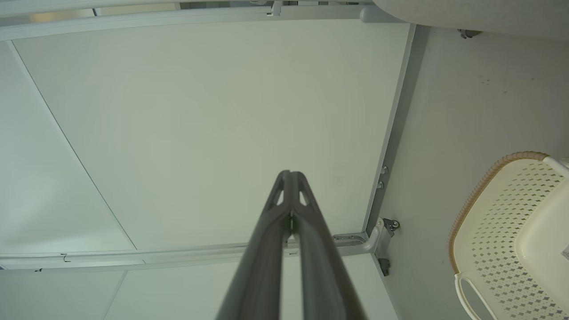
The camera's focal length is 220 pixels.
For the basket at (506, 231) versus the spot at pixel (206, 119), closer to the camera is the basket at (506, 231).
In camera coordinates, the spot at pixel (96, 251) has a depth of 108.9 centimetres.
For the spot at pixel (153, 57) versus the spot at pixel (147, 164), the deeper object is the spot at pixel (147, 164).
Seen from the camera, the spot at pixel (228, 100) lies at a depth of 72.8 centimetres.
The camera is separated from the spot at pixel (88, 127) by 74.3 centimetres.
